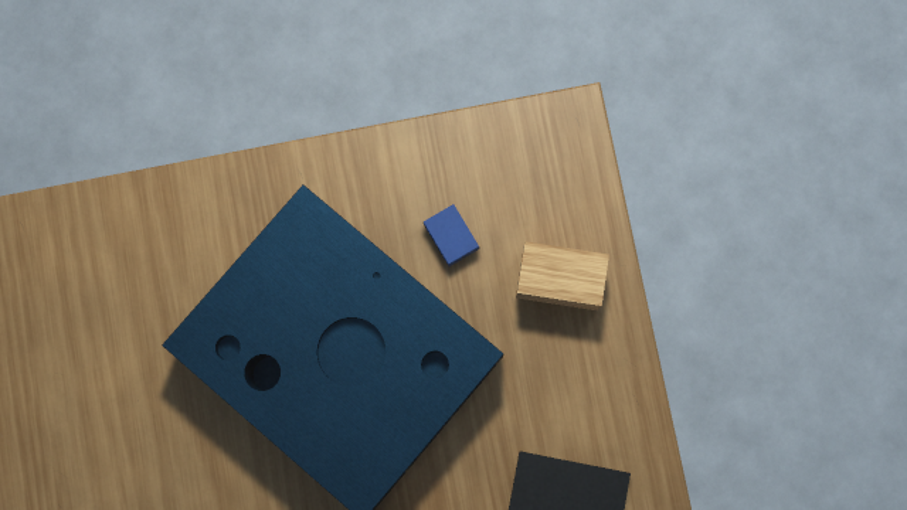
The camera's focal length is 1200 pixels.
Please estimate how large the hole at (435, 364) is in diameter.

0.022 m

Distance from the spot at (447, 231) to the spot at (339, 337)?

0.127 m

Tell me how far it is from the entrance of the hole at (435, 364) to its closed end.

0.013 m

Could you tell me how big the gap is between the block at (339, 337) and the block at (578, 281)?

0.045 m

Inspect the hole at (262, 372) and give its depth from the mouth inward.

0.038 m

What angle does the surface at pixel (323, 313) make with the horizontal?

0°

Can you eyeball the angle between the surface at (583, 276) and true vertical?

90°

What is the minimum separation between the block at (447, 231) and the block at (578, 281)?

0.036 m

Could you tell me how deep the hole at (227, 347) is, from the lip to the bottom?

0.011 m

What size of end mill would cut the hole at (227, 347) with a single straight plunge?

0.020 m

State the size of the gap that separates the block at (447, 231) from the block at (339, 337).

0.029 m

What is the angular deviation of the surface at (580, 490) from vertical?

90°

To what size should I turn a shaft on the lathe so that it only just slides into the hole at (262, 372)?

0.029 m

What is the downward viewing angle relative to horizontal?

82°

